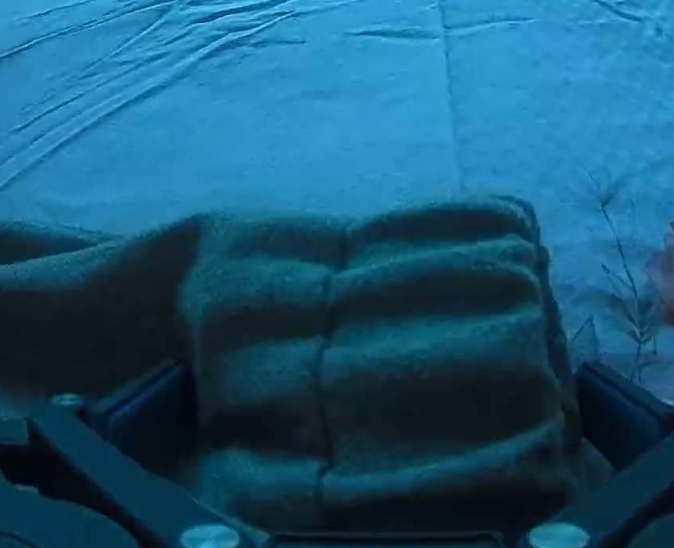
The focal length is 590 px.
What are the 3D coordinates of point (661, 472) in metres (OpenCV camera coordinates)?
(0.043, 0.027, 0.067)

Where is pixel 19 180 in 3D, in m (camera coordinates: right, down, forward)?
(-0.157, -0.043, 0.258)

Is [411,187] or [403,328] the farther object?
[411,187]

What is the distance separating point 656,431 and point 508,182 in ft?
0.415

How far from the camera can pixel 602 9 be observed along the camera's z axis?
0.898 ft

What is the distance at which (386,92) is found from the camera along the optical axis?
0.251 m

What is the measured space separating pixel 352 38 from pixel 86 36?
0.196 m

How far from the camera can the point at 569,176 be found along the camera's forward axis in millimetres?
196

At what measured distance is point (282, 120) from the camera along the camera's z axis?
0.821 feet

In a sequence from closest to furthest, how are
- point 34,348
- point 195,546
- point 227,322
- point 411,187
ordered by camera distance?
1. point 195,546
2. point 227,322
3. point 34,348
4. point 411,187

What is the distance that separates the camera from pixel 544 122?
0.219 meters

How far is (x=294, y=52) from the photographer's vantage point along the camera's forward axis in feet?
0.946

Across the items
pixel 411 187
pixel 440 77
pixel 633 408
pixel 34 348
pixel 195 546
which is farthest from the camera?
pixel 440 77

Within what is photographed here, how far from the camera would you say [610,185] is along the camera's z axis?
19.0 centimetres

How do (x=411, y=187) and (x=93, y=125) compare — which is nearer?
(x=411, y=187)

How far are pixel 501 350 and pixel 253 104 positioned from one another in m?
0.197

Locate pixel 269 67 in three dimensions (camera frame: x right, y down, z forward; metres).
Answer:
(-0.035, -0.103, 0.283)

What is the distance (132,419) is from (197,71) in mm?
234

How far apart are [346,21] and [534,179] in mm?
160

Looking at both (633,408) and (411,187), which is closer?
(633,408)

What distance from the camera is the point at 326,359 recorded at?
11.0cm

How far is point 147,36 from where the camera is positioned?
334 mm

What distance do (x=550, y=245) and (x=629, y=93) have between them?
0.098 m
